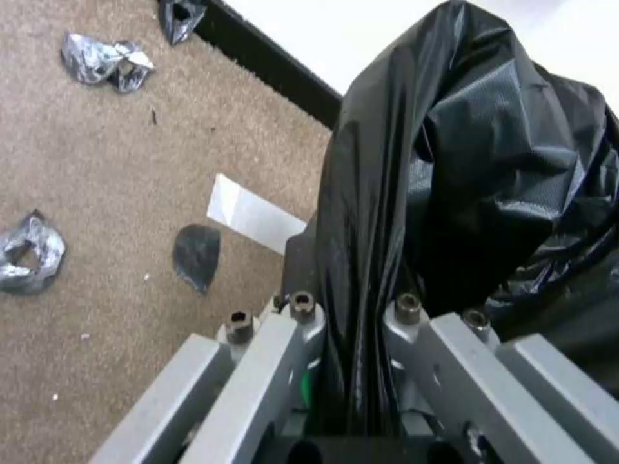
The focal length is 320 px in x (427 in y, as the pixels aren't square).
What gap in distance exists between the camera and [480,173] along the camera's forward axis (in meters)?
0.149

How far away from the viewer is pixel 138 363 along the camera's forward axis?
0.306 metres

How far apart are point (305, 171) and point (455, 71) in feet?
1.183

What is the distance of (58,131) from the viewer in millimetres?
330

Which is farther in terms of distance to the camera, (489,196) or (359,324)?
(489,196)

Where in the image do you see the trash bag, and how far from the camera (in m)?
(464, 162), 0.147 m

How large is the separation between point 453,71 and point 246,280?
0.994 feet

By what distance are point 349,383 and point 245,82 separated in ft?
1.464

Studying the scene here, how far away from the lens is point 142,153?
368 mm

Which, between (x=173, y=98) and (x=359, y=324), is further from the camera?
(x=173, y=98)

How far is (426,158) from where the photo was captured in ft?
0.471

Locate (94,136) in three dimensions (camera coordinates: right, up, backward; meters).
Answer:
(-0.236, 0.081, -0.346)

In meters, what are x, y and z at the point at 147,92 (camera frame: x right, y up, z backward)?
(-0.201, 0.134, -0.394)

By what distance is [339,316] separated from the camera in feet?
0.344

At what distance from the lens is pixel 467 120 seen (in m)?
0.139

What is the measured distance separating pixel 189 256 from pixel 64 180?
0.135 m

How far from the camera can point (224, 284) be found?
14.67 inches

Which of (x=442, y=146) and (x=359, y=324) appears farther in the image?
(x=442, y=146)
